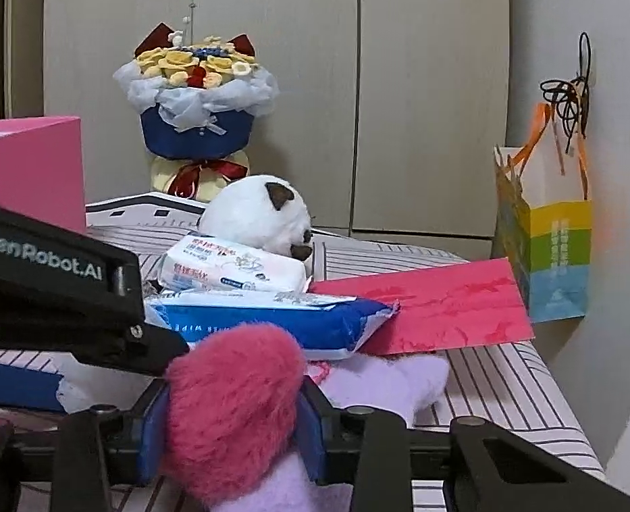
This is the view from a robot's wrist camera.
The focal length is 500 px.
camera depth of the surface at (433, 212) = 44.2 in
spatial distance the surface at (529, 458) to the surface at (433, 212) = 42.5 in
farther object (the surface at (529, 458) | the surface at (460, 13)) = the surface at (460, 13)
the surface at (223, 439) camera depth = 4.5 in
camera-to-surface at (593, 336) distance = 26.6 in
camera depth of the surface at (433, 136) = 42.2 in
camera range to the surface at (211, 388) = 4.8 in
